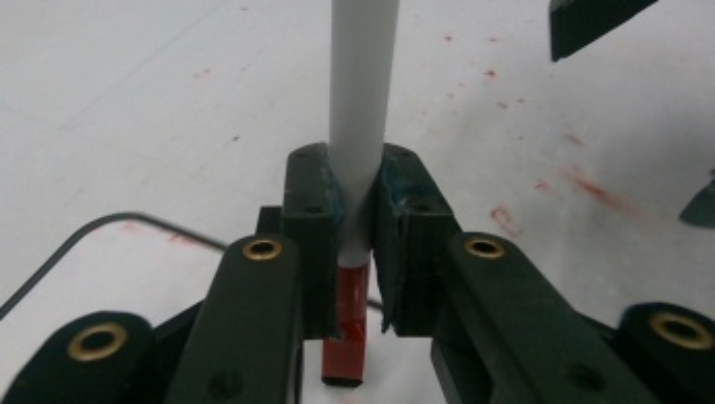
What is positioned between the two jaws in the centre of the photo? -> A white, marker-like cylinder with a red lower end is positioned between the two jaws.
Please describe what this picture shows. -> The picture shows a dark gripper holding a white, marker-like object with a red lower end above a pale surface with red marks, with a dark cable lying nearby.
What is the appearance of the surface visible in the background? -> The surface is pale and whitish, with scattered red marks and smudges.
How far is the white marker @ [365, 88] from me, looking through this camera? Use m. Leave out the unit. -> 0.084
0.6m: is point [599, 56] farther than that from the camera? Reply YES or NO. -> NO
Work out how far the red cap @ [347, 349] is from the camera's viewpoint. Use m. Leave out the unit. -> 0.109
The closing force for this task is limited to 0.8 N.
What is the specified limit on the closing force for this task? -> The closing force is limited to 0.8 N.
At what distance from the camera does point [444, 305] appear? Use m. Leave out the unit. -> 0.080
